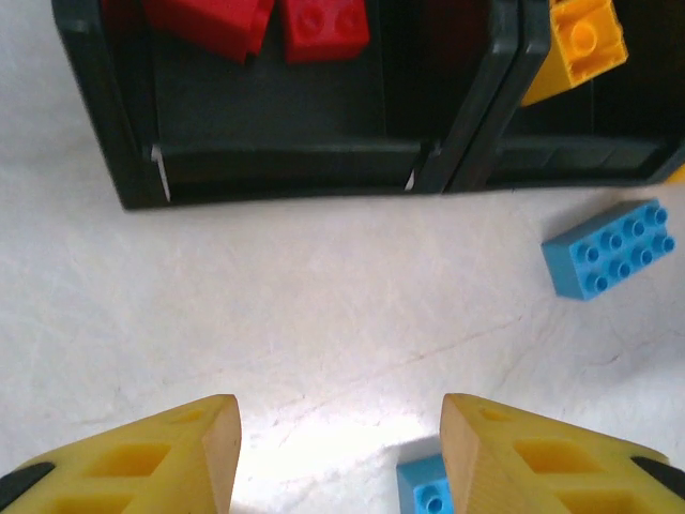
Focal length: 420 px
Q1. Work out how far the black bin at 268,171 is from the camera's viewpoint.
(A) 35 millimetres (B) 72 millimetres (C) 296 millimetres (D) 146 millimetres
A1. (D) 146 millimetres

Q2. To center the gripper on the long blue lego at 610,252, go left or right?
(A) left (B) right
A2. (B) right

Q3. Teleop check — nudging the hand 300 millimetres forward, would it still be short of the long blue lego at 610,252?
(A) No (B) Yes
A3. (A) No

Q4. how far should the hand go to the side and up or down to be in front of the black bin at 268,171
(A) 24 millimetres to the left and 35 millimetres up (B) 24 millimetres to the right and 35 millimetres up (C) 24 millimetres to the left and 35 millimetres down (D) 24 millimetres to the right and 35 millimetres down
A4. (A) 24 millimetres to the left and 35 millimetres up

